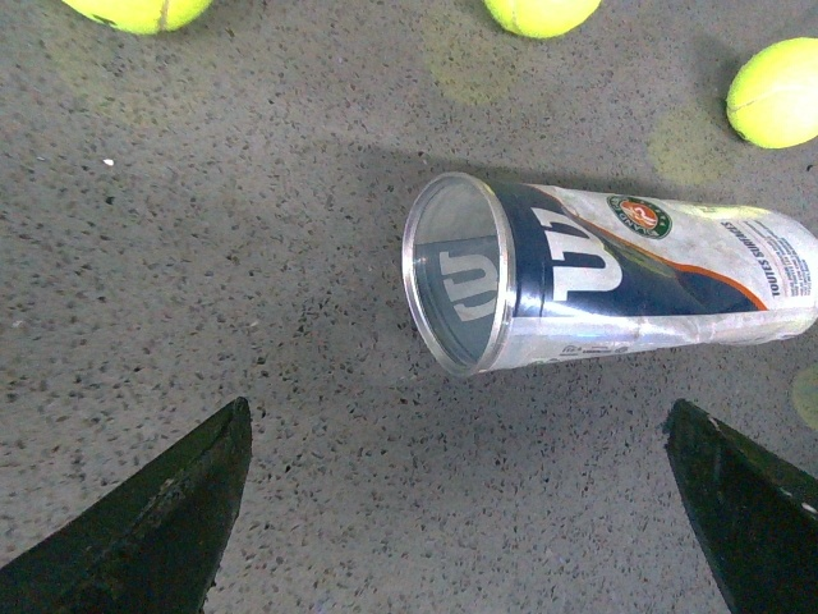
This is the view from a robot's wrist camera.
[request] To aim at the tennis ball at (773, 90), where should the TCP go, across and up or down? [cm] Count left and down as positive.
[reply] [-22.5, -3.2]
[request] Along the gripper's axis, how far is the tennis ball at (773, 90) ahead of the jaws? [cm]
[reply] 27.3
